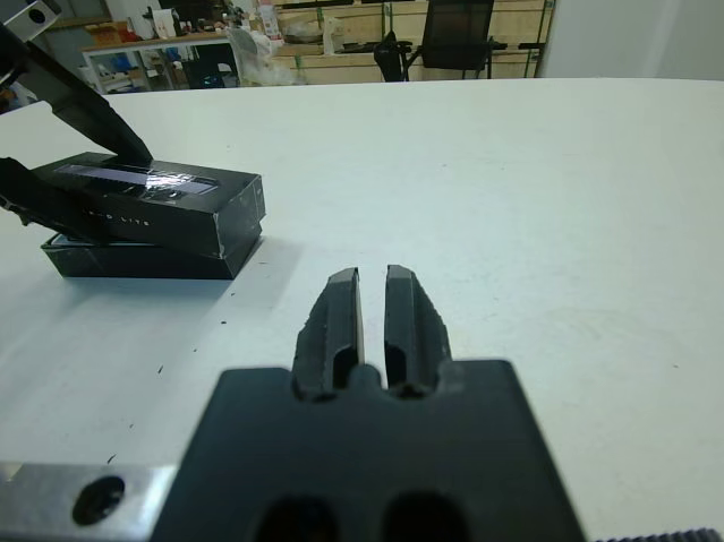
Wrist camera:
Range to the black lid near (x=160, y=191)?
about 17.3 centimeters
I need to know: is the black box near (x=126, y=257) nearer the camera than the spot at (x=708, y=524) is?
no
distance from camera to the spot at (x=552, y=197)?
about 24.0 centimeters
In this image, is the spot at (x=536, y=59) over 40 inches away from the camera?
yes
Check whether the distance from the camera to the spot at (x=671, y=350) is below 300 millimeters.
yes
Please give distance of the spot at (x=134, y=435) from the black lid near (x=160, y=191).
about 11.4 centimeters
